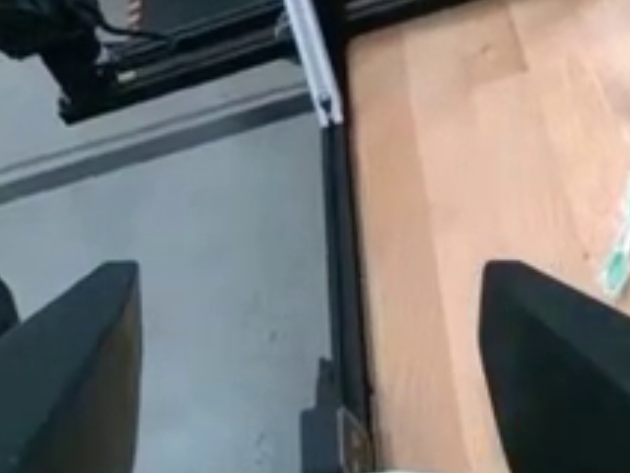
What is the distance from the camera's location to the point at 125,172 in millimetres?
2287

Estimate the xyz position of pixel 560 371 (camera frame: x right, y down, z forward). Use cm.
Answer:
(2.2, 1.2, 8.9)

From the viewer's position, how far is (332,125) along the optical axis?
79.4cm

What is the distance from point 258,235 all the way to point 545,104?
1.310 metres

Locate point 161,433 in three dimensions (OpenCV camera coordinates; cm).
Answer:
(-28.6, 35.5, 177.7)

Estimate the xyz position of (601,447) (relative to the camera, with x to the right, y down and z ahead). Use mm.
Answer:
(23, 17, 84)

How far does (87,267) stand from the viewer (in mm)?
2123

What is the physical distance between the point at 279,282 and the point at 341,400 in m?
1.323

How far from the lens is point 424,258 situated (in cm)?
68.4

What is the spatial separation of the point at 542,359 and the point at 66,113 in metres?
0.896

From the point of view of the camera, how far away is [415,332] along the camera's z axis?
0.647 metres

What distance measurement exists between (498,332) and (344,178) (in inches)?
25.60

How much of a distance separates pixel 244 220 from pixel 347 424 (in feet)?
4.901

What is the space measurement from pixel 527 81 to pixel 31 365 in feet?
2.345

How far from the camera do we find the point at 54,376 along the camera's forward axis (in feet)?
0.246

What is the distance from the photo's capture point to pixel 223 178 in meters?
2.151

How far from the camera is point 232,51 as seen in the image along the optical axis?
35.09 inches

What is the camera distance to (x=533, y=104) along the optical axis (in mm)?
737
